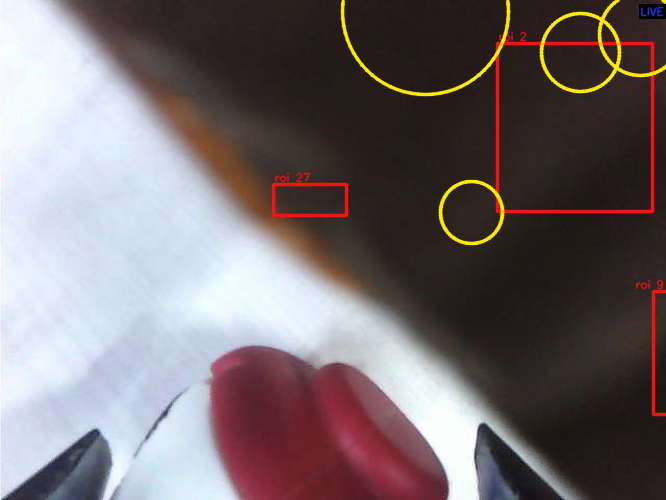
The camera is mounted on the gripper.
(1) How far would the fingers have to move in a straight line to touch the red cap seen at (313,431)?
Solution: The gap is 0.7 cm.
